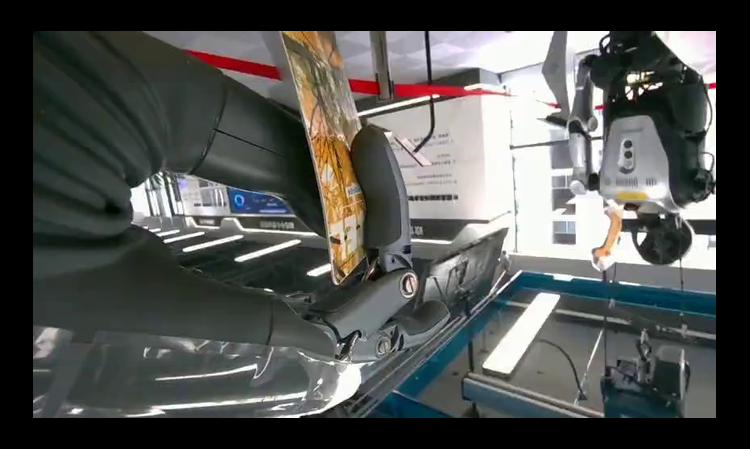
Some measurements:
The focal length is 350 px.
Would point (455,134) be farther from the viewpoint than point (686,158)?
Yes.

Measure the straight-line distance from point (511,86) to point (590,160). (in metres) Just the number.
4.08

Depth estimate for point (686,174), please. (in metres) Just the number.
1.26

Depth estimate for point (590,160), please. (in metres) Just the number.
1.65

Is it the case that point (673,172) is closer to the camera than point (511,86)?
Yes.

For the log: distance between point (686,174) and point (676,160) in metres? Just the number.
0.06

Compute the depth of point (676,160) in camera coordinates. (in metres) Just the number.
1.26

